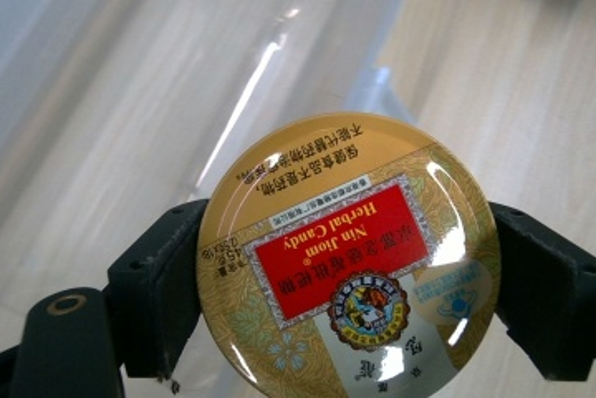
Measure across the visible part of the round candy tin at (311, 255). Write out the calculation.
True size ≈ 6.4 cm
Opposite edges: (199, 255), (499, 255)
Size in the image = 499 - 199 = 300 px
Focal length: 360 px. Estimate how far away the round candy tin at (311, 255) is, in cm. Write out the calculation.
Depth = focal length · true size / size in the image = 360 · 6.4 / 300 = 7.7 cm
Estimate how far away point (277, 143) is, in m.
0.077
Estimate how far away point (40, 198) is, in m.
0.231
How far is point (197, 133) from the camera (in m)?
0.242
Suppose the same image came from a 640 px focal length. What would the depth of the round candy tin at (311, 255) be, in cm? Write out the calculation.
Depth = focal length · true size / size in the image = 640 · 6.4 / 300 = 13.7 cm
